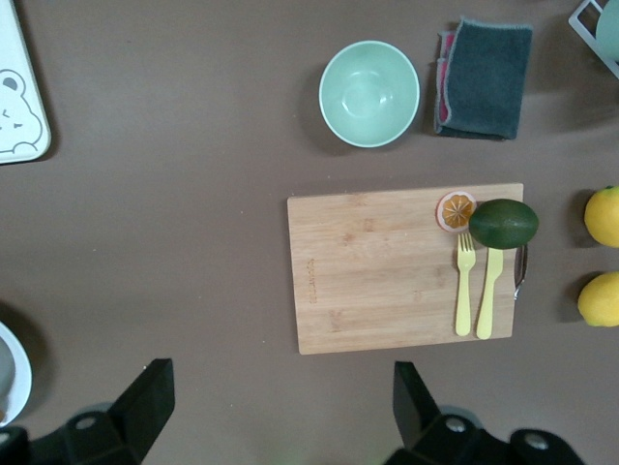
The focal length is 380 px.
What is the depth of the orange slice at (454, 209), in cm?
52.8
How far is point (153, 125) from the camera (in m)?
0.491
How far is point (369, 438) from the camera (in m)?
0.620
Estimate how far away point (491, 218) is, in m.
0.471
